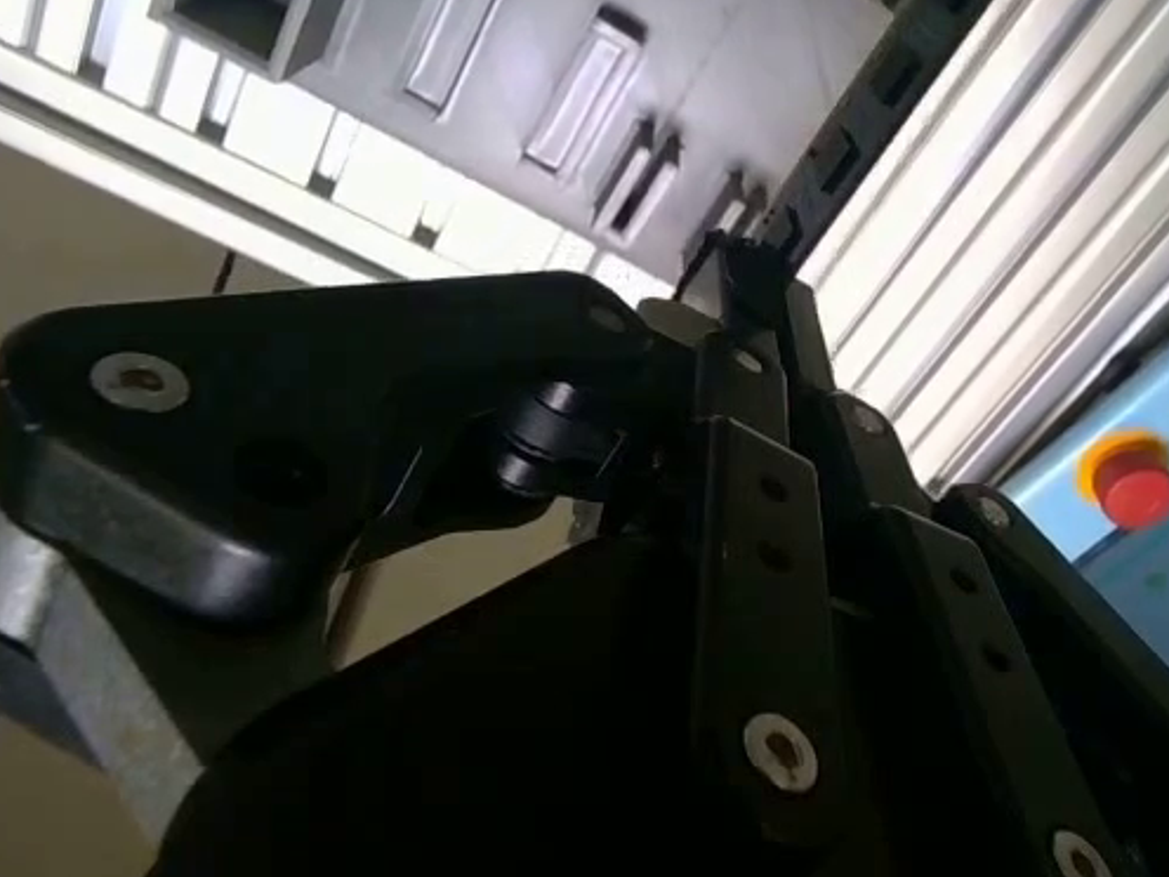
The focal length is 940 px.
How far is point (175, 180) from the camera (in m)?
0.33
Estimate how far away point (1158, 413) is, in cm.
35.5
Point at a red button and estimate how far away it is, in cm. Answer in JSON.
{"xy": [1134, 486], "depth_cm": 34.9}
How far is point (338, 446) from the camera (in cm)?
7.5
